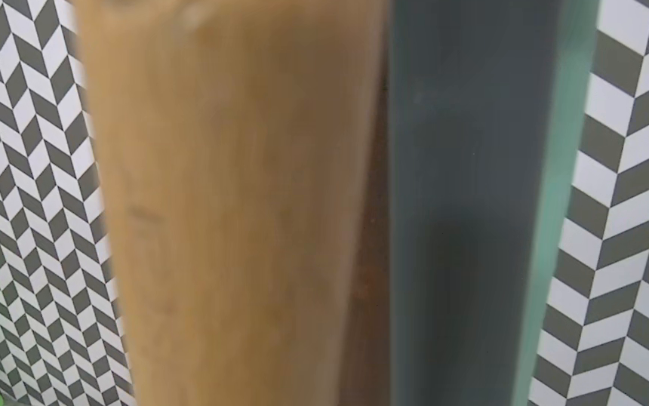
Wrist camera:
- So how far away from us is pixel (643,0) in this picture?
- It's roughly 31.3 centimeters from the lens.
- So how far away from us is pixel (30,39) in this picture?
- It's roughly 36.4 centimeters from the lens.
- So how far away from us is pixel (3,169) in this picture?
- It's roughly 41.5 centimeters from the lens.
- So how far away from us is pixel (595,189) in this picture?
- It's roughly 34.9 centimeters from the lens.
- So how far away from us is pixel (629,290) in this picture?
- It's roughly 36.7 centimeters from the lens.
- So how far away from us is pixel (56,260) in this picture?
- It's roughly 44.2 centimeters from the lens.
